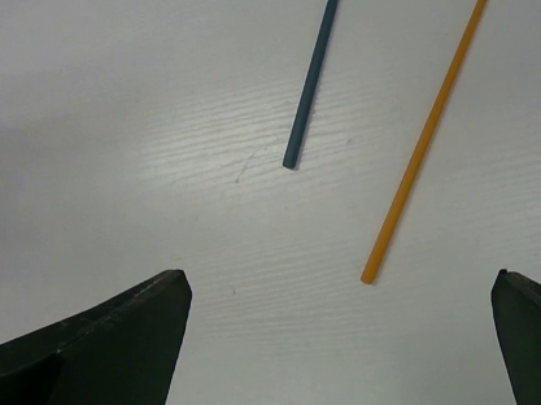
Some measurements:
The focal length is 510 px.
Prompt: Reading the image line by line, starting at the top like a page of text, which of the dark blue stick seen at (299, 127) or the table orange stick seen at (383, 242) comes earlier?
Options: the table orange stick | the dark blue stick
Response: the dark blue stick

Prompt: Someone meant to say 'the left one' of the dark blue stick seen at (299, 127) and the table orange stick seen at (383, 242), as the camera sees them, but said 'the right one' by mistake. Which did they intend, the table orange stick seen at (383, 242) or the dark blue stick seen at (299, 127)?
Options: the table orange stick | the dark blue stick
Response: the dark blue stick

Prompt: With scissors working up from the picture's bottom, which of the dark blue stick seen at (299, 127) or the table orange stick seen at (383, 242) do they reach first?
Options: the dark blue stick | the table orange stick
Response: the table orange stick

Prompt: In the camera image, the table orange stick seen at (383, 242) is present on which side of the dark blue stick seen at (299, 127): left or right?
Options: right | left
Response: right

